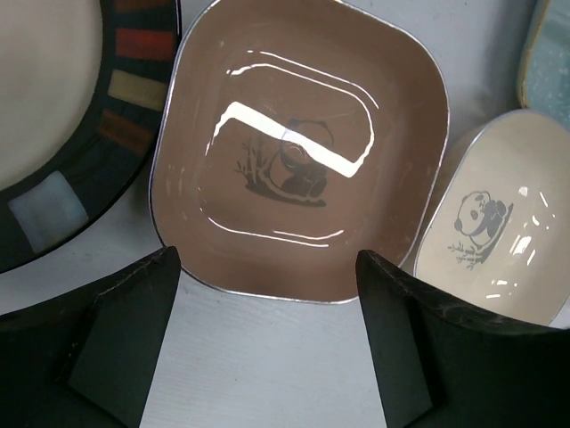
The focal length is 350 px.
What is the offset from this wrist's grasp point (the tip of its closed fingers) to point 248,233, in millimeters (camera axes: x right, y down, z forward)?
(-12, -8, 54)

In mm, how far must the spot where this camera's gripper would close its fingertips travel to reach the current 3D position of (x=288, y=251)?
65

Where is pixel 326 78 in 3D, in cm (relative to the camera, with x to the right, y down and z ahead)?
(2.7, -7.8, 19.8)

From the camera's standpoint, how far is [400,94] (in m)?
0.20

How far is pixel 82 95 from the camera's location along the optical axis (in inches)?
6.06

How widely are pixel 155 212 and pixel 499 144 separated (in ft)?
0.77

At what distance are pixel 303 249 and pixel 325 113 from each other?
8.2 centimetres

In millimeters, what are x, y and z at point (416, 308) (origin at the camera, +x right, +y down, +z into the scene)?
(33, 22, 84)

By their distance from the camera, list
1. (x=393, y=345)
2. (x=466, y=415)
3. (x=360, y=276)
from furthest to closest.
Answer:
(x=360, y=276)
(x=393, y=345)
(x=466, y=415)

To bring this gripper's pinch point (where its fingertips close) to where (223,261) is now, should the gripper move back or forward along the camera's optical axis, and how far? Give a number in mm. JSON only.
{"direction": "forward", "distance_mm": 50}

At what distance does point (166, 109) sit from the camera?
0.486ft

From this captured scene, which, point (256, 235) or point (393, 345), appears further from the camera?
point (256, 235)

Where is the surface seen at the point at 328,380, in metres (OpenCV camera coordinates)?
(0.035, 0.115, 0.247)

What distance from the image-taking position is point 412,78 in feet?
0.62

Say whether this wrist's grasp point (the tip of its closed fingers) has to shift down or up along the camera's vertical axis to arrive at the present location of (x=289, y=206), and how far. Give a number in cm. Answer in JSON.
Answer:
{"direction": "up", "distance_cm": 2.3}

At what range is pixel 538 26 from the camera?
217 mm

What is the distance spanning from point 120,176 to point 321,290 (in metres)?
0.12

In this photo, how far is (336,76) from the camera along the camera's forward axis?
19.9 centimetres

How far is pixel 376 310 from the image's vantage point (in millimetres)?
117

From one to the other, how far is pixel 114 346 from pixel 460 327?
84 millimetres

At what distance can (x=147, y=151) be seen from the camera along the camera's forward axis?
0.497 ft

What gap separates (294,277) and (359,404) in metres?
0.13

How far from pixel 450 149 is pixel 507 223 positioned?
0.275ft

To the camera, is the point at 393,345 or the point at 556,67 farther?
the point at 556,67

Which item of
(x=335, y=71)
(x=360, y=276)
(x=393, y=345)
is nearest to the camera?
(x=393, y=345)

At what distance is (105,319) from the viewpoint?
8.9 centimetres
